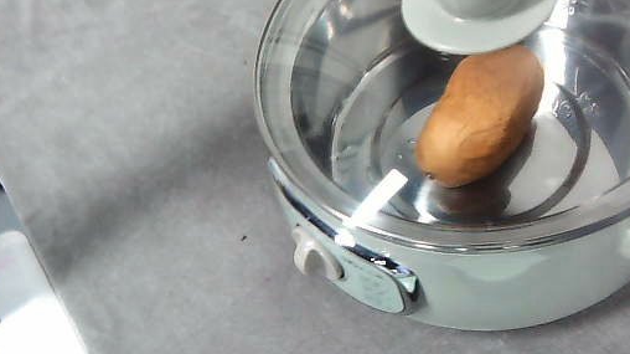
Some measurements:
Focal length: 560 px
Do you know how wide the orange-brown potato is, in inches? ~2.1 inches
Depth reading at the orange-brown potato, in inches? ~12.4 inches
